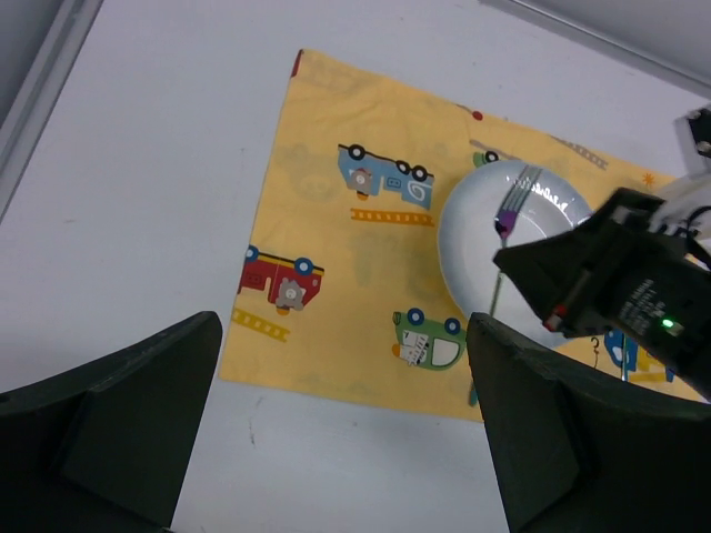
the plate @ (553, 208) left-right offset from the gripper axis (inches; positive means right): 8.9
remaining TCP advance to the plate (inches): 11.1
